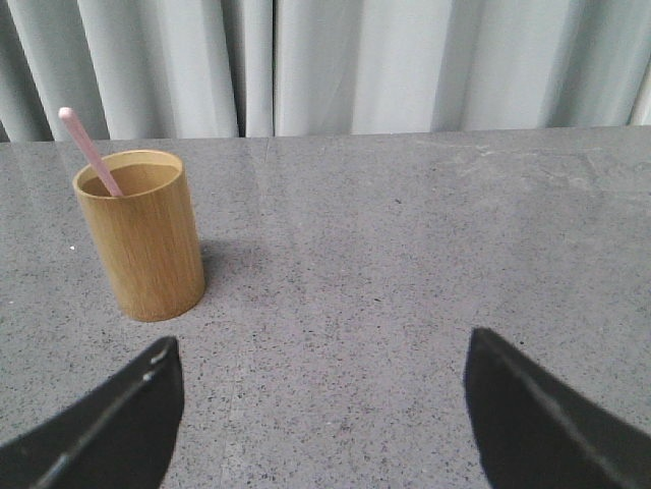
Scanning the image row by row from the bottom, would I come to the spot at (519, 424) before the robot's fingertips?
yes
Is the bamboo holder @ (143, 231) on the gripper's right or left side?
left
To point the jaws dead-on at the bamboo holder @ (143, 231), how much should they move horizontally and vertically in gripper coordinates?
left: 14.2 cm, then down: 6.4 cm
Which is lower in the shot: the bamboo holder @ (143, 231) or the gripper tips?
the gripper tips
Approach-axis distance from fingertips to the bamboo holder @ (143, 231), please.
approx. 26.3 cm
